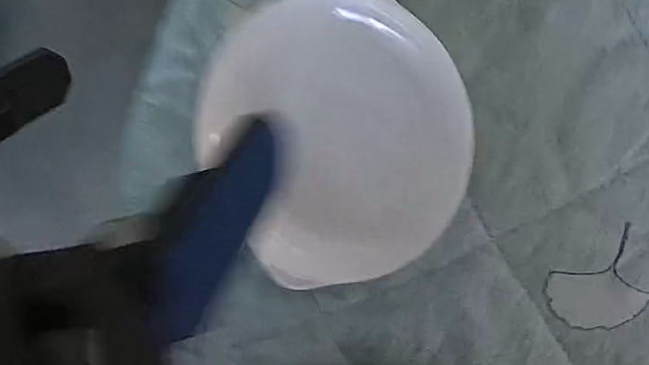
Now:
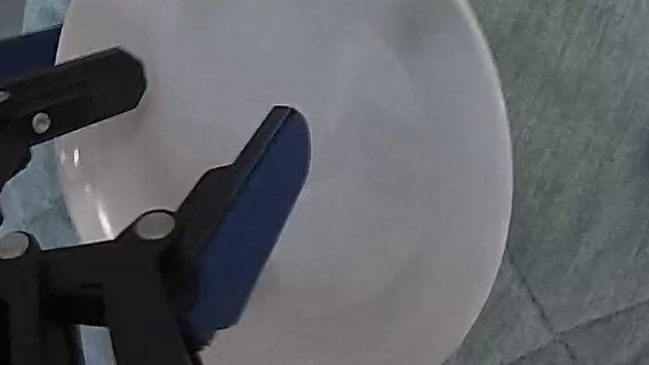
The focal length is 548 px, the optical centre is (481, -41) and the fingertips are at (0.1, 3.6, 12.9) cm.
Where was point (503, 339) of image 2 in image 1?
[464, 238]
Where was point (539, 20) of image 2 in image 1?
[486, 77]
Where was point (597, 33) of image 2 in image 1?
[515, 82]
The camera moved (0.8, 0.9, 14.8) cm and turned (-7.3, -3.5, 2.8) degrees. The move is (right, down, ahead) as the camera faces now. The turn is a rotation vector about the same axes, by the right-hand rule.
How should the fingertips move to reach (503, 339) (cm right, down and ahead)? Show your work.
Match in image 1: (464, 238)
Lens distortion: too large to triangulate
Depth by eye ≈ 11.5 cm
Right of the camera ≈ 0.6 cm
Down from the camera ≈ 9.7 cm
Offset = (right, down, depth) − fingertips = (0.6, 9.7, 11.5) − (0.1, 3.6, 12.9) = (0.5, 6.1, -1.4) cm
Between the fingers? no
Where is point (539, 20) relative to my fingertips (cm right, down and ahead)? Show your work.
Match in image 1: (486, 77)
Lens distortion: too large to triangulate
Depth by eye ≈ 12.8 cm
Right of the camera = (x − centre x) × depth / focal length = (539 − 481) × 12.8 / 548 = 1.4 cm
Down from the camera = (y − centre y) × depth / focal length = (20 − (-41)) × 12.8 / 548 = 1.4 cm
Offset = (right, down, depth) − fingertips = (1.4, 1.4, 12.8) − (0.1, 3.6, 12.9) = (1.3, -2.2, -0.1) cm
Between the fingers? no
